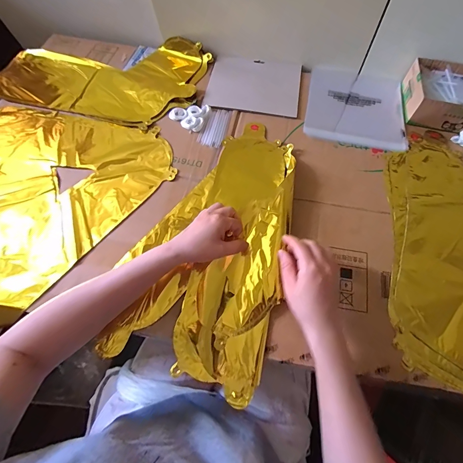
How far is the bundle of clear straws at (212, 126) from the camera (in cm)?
55.3
